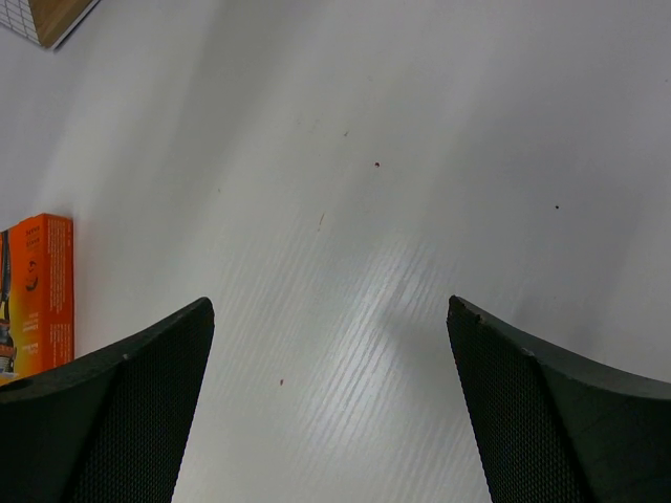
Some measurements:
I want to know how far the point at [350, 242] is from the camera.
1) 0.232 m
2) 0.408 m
1
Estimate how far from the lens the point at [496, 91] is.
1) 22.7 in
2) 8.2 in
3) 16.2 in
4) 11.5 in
2
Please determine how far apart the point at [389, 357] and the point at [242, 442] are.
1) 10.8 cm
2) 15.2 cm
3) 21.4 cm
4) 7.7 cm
1
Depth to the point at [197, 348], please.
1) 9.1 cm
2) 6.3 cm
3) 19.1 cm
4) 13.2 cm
4
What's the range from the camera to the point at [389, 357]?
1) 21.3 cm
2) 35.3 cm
1
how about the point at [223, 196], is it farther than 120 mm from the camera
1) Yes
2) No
1
